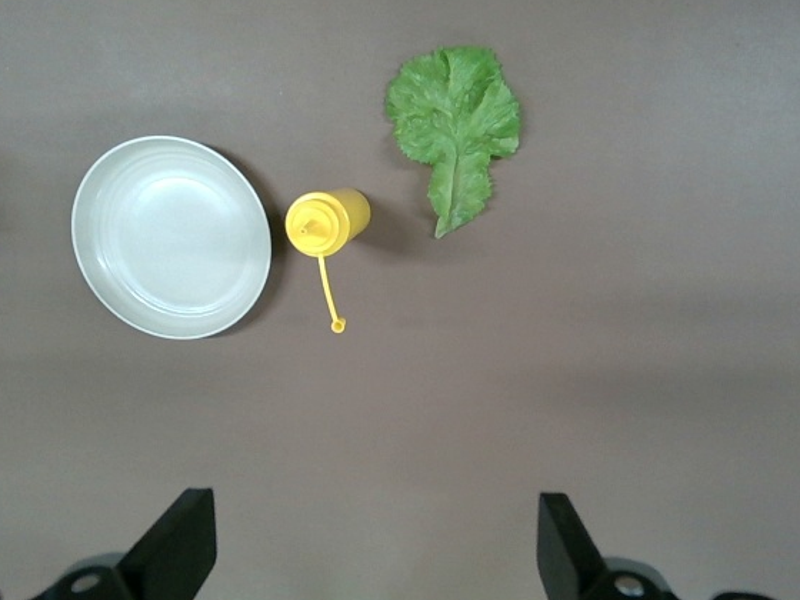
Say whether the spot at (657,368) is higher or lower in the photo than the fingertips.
higher

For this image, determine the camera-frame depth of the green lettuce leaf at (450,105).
19.6 in

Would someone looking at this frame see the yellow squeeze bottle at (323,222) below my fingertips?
no

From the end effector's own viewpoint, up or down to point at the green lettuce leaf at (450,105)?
up

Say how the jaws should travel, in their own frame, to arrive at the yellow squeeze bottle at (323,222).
left: 2.1 in / up: 3.6 in / forward: 9.4 in

